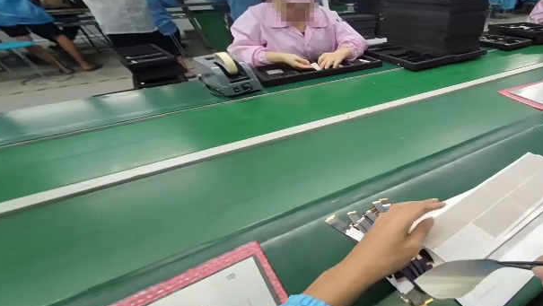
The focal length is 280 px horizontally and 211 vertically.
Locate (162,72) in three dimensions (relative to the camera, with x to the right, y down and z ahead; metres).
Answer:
(-0.540, -0.598, 1.966)

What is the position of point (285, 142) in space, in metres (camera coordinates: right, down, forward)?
(0.034, -0.033, 0.701)

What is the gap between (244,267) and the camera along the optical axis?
0.46 meters

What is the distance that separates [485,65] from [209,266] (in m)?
1.35

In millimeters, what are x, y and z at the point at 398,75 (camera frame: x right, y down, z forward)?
(456, -401, 998)

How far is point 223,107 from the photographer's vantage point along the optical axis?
3.716 ft

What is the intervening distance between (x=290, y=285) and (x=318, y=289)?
0.394 feet

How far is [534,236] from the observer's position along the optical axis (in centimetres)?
31.2

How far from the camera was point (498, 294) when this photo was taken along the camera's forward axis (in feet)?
0.93

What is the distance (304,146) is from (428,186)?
30.4 cm

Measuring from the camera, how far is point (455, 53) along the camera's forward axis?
95.5 cm

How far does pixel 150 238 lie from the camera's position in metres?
0.57

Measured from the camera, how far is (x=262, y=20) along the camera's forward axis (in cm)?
116.8

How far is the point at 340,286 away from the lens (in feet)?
0.96

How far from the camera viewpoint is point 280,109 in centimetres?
113.3
